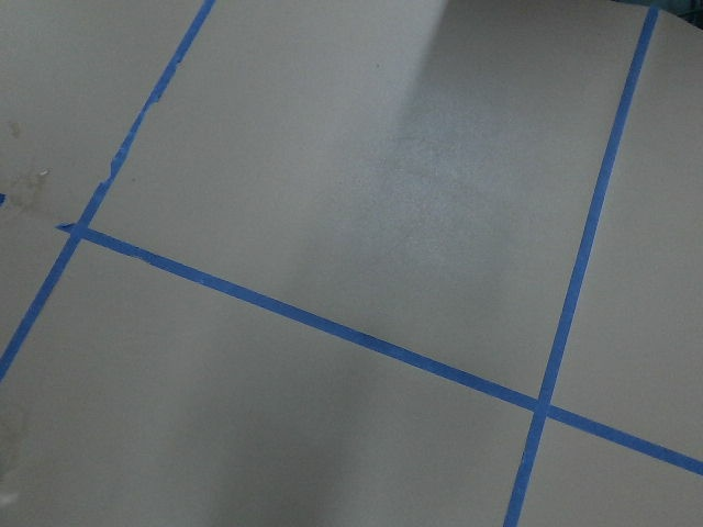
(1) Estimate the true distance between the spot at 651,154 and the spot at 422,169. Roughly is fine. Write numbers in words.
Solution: Twenty-one centimetres
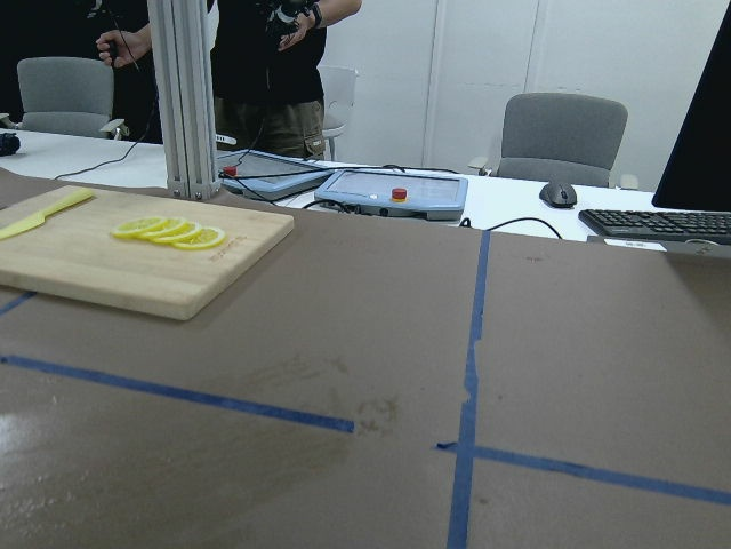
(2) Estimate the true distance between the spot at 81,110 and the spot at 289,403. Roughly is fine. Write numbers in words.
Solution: Two hundred seventy-three centimetres
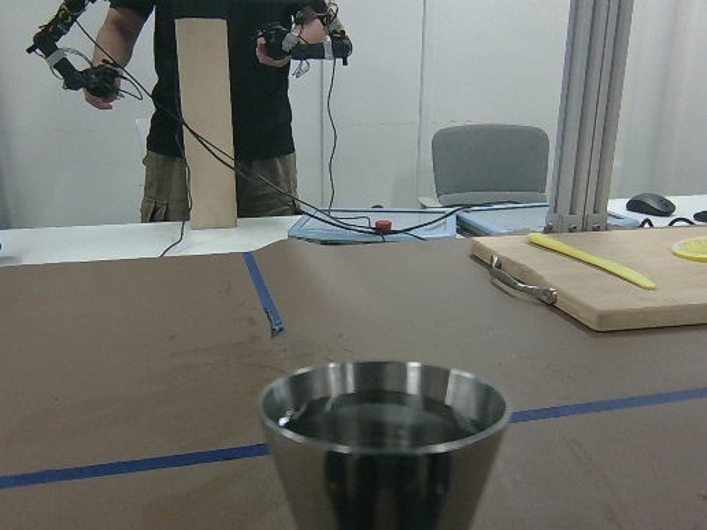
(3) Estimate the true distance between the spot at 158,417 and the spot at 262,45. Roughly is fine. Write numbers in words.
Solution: One hundred twenty-four centimetres
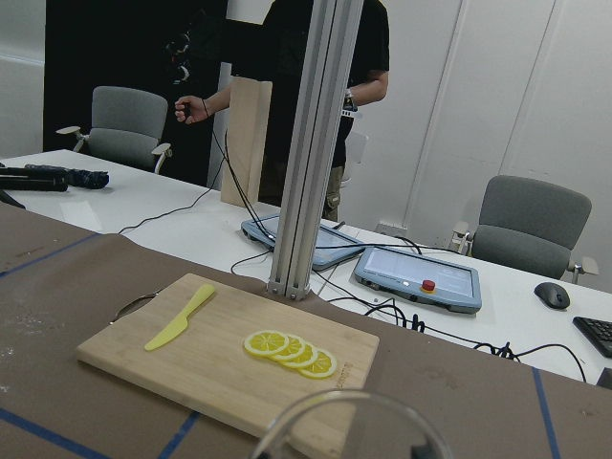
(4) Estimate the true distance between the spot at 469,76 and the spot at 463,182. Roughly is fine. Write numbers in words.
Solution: Fifty-six centimetres
